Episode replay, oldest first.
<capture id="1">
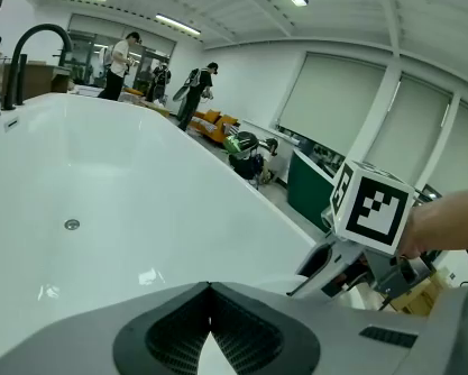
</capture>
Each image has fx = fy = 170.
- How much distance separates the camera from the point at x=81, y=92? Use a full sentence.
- The point at x=81, y=92 has a depth from the camera of 3.2m.
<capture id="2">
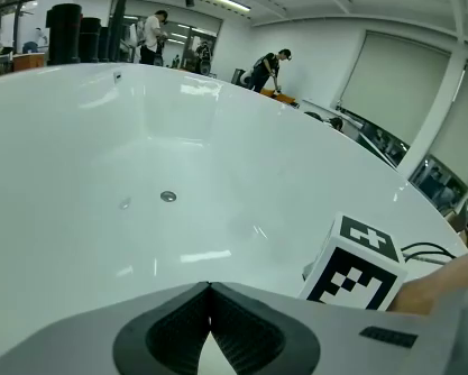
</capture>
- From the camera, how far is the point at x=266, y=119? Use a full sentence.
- The point at x=266, y=119 lies at roughly 0.8m from the camera.
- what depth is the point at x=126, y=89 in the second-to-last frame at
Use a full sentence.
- The point at x=126, y=89 in the second-to-last frame lies at roughly 4.1m from the camera.
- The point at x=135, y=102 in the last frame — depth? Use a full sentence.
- The z-distance from the camera to the point at x=135, y=102 in the last frame is 0.8m.
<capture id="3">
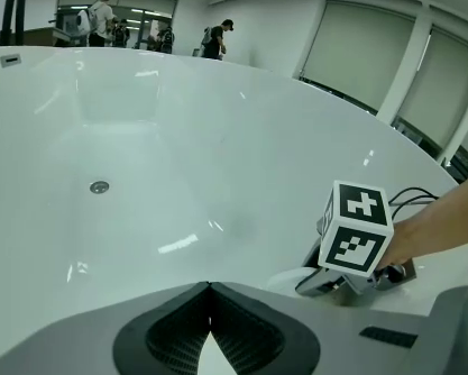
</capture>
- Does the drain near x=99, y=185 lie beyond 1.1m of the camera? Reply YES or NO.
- NO
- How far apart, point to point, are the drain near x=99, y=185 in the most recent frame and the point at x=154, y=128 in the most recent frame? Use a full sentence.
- The 3D distance between the drain near x=99, y=185 in the most recent frame and the point at x=154, y=128 in the most recent frame comes to 0.5m.
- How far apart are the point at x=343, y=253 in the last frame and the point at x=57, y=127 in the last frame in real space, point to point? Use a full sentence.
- The segment joining the point at x=343, y=253 in the last frame and the point at x=57, y=127 in the last frame has a length of 1.1m.
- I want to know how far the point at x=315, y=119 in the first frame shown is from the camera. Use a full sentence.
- The distance between the lens and the point at x=315, y=119 in the first frame shown is 2.9m.
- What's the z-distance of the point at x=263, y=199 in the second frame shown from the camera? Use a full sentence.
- From the look of it, the point at x=263, y=199 in the second frame shown is 0.7m from the camera.
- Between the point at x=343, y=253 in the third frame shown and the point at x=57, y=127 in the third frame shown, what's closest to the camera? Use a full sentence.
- The nearer to the camera, of the point at x=343, y=253 in the third frame shown and the point at x=57, y=127 in the third frame shown, is the point at x=343, y=253 in the third frame shown.
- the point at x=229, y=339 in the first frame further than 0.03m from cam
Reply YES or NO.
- YES
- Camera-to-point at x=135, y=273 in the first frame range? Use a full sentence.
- Seen from the camera, the point at x=135, y=273 in the first frame lies at a depth of 0.5m.
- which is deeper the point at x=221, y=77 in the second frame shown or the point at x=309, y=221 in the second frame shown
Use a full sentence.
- Between the point at x=221, y=77 in the second frame shown and the point at x=309, y=221 in the second frame shown, the object deeper in the scene is the point at x=221, y=77 in the second frame shown.
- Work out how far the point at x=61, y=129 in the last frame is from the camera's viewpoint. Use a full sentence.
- The camera depth at the point at x=61, y=129 in the last frame is 0.5m.
